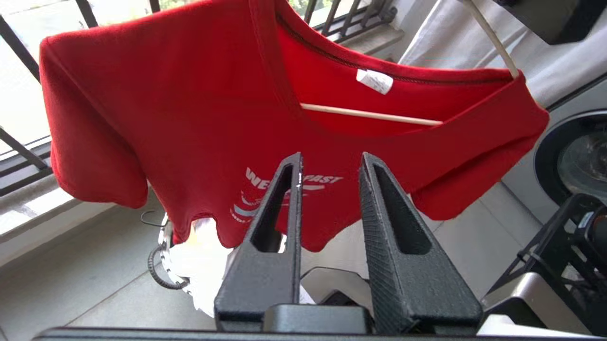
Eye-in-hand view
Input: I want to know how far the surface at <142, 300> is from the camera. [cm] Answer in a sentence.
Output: The estimated depth of the surface at <142, 300> from the camera is 110.3 cm.
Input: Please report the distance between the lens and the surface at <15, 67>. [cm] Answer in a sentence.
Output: The z-distance from the camera to the surface at <15, 67> is 64.7 cm.
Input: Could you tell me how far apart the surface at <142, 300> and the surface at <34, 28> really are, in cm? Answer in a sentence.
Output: Taking depth into account, the surface at <142, 300> and the surface at <34, 28> are 89.1 cm apart.
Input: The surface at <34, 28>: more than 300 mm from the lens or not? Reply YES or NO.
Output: YES
